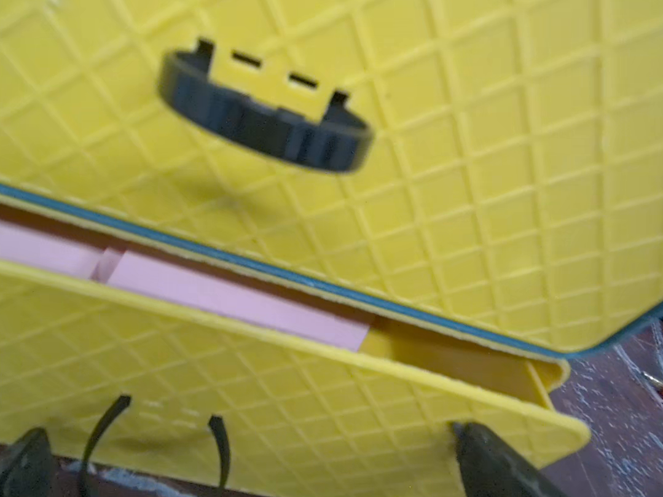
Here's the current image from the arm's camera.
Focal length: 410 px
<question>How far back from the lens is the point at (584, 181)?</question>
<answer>The estimated depth of the point at (584, 181) from the camera is 0.08 m.</answer>
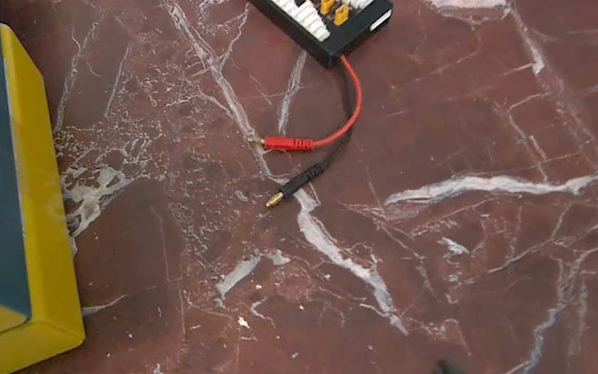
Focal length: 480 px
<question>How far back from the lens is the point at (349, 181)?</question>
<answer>The estimated depth of the point at (349, 181) from the camera is 0.35 m.</answer>
